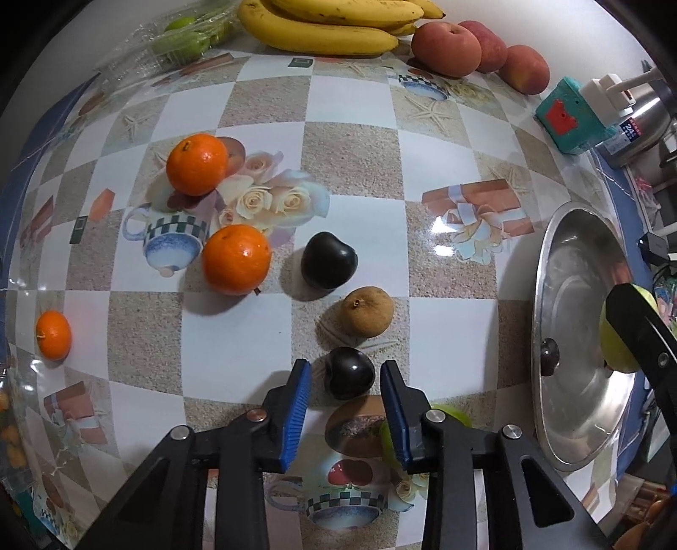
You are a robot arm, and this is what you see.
[request] Can the hand, opened 50 mm, get around the kiwi located at column 367, row 310?
[reply] yes
